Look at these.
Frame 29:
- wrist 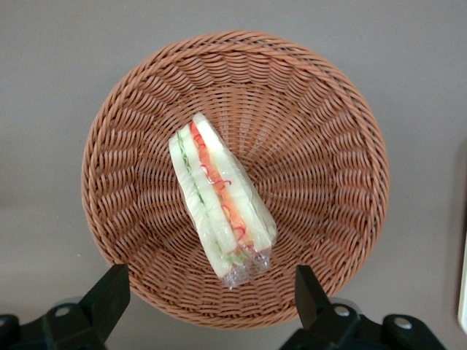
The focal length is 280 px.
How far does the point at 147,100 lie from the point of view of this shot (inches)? 10.7 inches
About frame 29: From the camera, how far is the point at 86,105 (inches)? 12.1 inches
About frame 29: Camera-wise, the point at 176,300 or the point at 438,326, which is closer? the point at 176,300
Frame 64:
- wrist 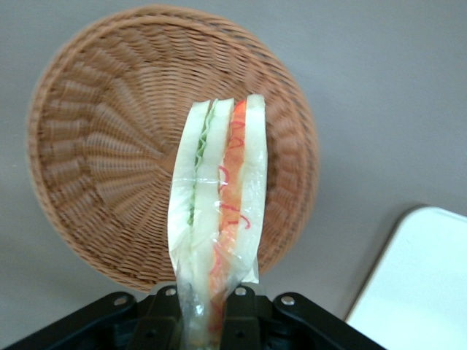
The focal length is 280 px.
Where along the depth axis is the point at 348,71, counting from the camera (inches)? 11.7 inches
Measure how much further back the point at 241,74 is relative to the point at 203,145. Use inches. 5.0 inches
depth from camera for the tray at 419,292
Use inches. 14.0 inches
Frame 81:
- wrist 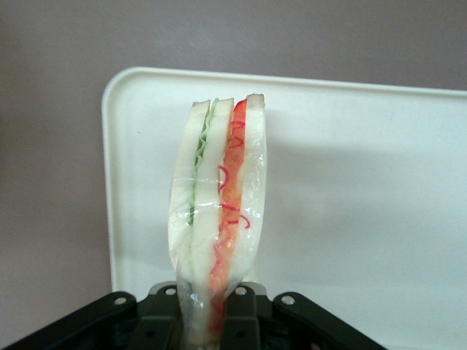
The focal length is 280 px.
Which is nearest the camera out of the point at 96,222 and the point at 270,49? the point at 270,49
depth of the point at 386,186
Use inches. 9.6 inches
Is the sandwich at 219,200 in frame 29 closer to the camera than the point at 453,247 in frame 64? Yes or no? yes
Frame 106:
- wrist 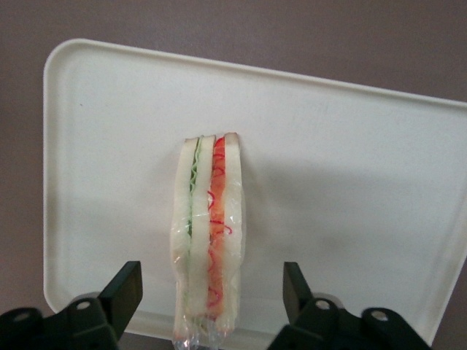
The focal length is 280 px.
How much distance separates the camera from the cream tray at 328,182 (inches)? 9.8 inches
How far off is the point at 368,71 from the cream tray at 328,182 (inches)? 3.8 inches
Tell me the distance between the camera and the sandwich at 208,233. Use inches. 7.3 inches
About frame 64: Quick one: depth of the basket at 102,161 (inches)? 12.9 inches
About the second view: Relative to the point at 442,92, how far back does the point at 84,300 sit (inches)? 3.9 inches
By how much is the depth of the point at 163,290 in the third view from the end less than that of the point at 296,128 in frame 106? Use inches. 4.8 inches
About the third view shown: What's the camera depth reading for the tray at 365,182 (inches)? 9.6 inches
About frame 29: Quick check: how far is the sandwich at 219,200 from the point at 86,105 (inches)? 7.8 inches
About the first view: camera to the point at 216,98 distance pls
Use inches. 11.5 inches
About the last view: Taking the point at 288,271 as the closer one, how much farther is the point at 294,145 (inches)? 4.2 inches
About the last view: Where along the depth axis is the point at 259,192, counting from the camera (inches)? 10.0 inches
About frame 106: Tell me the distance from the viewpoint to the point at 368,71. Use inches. 8.9 inches
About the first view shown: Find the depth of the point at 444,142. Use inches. 12.3 inches
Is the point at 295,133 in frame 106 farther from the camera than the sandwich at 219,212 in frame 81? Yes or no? yes
